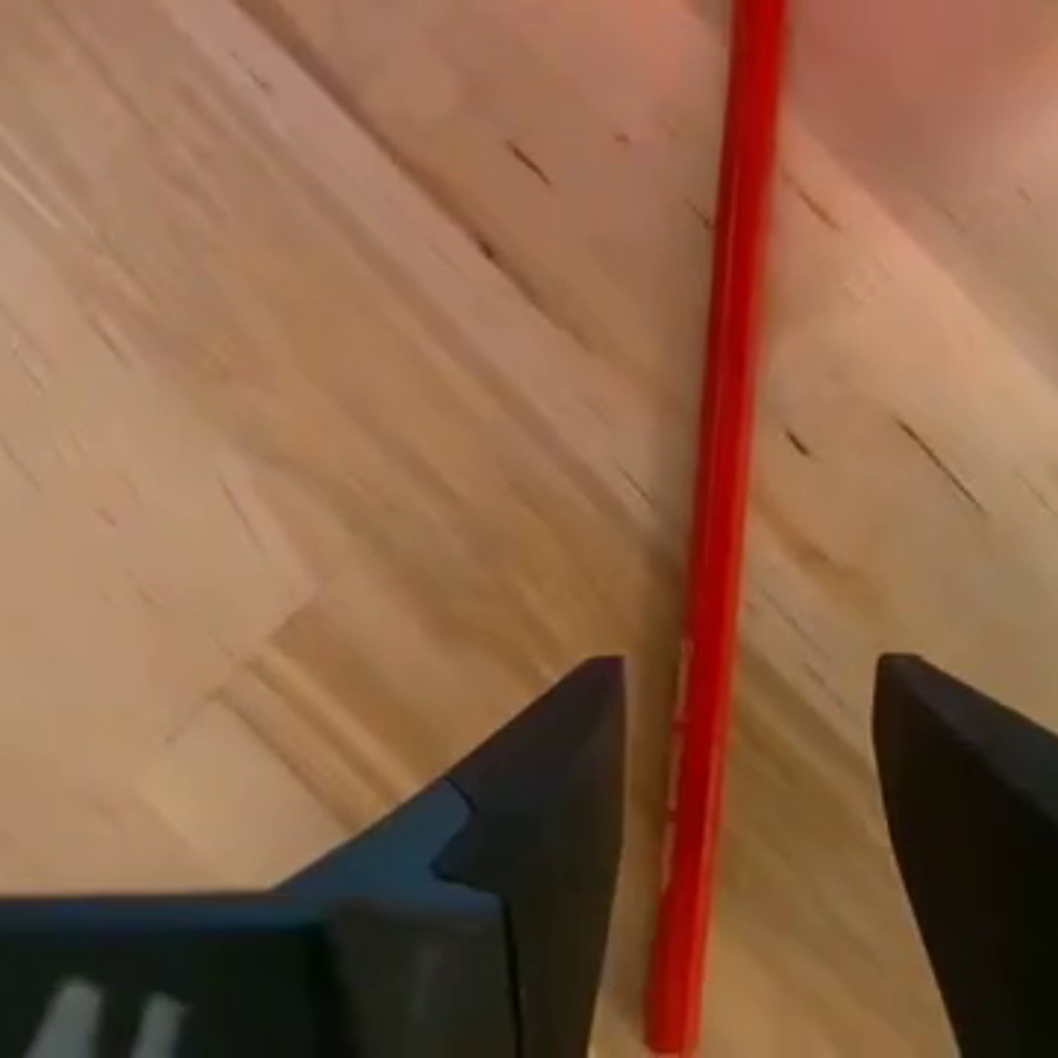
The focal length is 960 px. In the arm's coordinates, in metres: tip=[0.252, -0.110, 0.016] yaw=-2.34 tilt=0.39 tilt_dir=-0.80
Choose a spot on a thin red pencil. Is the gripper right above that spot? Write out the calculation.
Thin red pencil: at (715, 559)
Where the gripper would land: (744, 664)
Gap right in the image ≈ -0.004 m
Gap up in the image ≈ 0.014 m
Image right, in the arm's axes = (cos(yaw), sin(yaw)) = (cos(-2.34), sin(-2.34)) = (-0.696, -0.718)
Image up, in the arm's axes = (-sin(yaw), cos(yaw)) = (0.718, -0.696)
Move = gap right · image right + gap up · image up = -0.004 · (-0.696, -0.718) + 0.014 · (0.718, -0.696) = (0.013, -0.007) m
Goal = tip + move = (0.252, -0.110) + (0.013, -0.007) = (0.265, -0.117) m
Distance to move = √(0.013² + (-0.007)²) = 0.015 m
Lined up (within 0.02 m)? 0.015 < 0.02, so yes
